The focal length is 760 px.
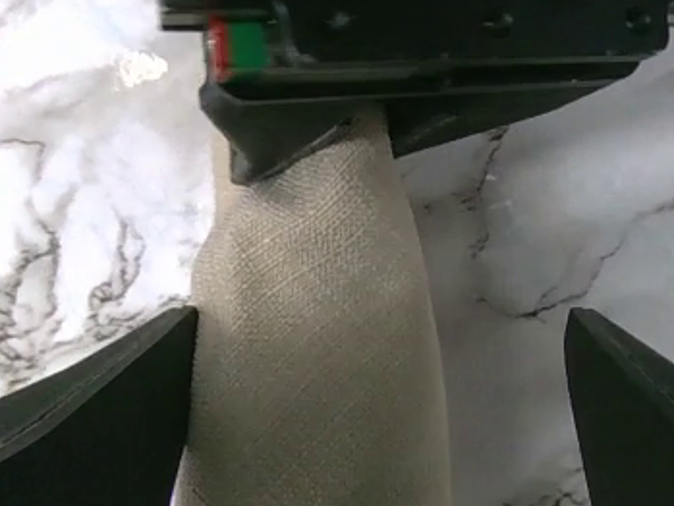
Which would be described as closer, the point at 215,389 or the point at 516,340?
the point at 215,389

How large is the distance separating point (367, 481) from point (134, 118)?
128mm

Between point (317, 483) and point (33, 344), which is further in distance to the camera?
point (33, 344)

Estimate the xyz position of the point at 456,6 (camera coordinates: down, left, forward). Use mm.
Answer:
(-27, -13, 83)

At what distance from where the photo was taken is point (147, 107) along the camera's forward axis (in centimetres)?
21.7

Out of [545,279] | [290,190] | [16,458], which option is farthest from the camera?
[545,279]

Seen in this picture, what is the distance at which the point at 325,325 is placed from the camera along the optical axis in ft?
0.44

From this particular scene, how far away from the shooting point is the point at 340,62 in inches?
3.18

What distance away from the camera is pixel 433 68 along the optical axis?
0.09m

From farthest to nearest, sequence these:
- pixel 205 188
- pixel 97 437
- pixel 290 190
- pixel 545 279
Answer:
pixel 205 188, pixel 545 279, pixel 290 190, pixel 97 437

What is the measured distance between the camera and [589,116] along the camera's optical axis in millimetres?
178

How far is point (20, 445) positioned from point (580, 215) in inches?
5.34

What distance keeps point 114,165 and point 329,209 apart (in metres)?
0.11

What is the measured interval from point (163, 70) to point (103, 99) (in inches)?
0.81

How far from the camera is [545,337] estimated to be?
0.18m

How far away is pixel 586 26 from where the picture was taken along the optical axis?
3.44 inches

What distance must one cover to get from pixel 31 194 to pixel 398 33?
0.18 m

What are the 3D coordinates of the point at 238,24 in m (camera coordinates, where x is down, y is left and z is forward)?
(-0.025, 0.010, 0.082)

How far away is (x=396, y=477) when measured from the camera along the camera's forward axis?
0.474 ft

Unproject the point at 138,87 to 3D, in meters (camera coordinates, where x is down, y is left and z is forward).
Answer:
(-0.046, 0.055, 0.217)

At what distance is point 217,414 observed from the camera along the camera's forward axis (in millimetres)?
143

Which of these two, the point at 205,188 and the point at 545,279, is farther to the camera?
the point at 205,188

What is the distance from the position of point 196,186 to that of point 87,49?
0.05 m
